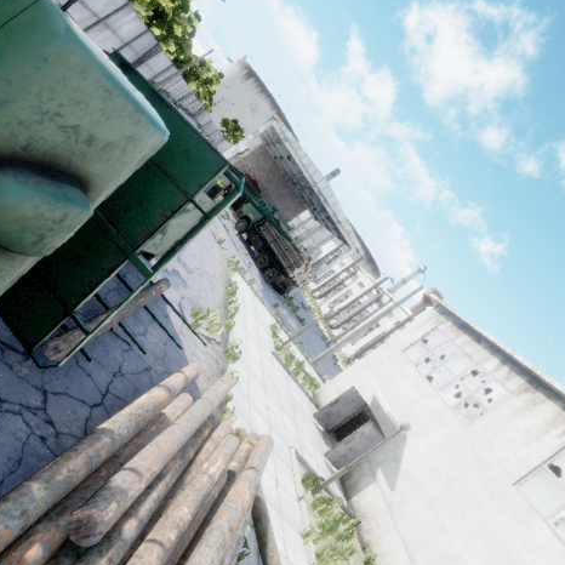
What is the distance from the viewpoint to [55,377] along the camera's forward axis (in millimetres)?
5780

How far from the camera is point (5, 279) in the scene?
168 inches

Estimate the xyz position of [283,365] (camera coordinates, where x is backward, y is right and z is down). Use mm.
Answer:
(-18186, 139, 3751)

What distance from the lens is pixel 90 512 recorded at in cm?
369

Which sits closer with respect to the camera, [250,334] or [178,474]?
[178,474]

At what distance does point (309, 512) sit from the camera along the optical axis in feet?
34.9

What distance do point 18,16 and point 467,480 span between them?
14.2 m

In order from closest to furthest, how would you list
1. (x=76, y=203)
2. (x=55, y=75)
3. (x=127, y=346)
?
(x=55, y=75)
(x=76, y=203)
(x=127, y=346)

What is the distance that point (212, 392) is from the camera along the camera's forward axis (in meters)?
7.78

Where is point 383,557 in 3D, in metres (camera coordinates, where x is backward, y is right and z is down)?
(-11.80, 3.08, 8.10)

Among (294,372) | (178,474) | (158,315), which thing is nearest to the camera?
(178,474)

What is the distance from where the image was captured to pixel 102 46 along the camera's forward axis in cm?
1275

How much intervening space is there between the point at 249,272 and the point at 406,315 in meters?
34.2

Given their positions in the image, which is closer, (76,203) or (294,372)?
(76,203)

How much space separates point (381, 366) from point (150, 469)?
1533 centimetres

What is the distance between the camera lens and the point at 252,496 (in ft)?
17.9

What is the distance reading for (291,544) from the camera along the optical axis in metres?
8.71

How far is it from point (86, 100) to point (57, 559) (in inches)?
151

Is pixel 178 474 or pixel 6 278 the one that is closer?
pixel 6 278

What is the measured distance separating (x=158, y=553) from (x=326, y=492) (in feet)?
32.7

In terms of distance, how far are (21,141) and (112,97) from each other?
0.77 meters

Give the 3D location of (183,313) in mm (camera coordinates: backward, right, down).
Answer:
(-11260, -2679, 819)

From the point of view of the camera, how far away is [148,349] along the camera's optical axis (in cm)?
846
